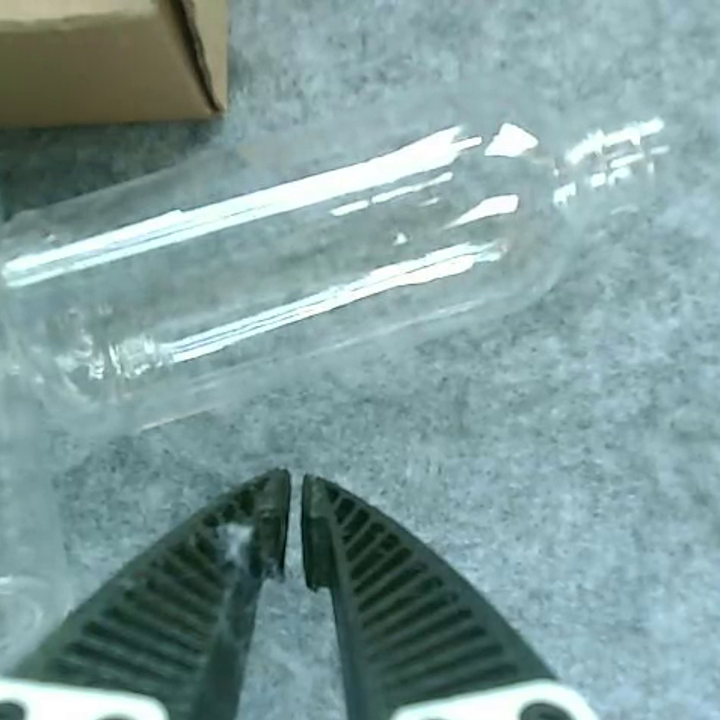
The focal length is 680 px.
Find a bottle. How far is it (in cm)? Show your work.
Pixel: (165, 295)
Edges: (19, 340), (667, 135)
Apparent size = sqrt((667 - 19)^2 + (340 - 135)^2) = 680 px
True size ≈ 14.2 cm
Distance from the camera = focal length * true size / apparent size = 680 * 14.2 / 680 = 14.2 cm
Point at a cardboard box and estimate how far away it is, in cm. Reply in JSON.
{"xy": [20, 61], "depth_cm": 11.8}
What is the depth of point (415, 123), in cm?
14.5
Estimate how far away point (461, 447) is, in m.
0.136
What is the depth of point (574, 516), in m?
0.133
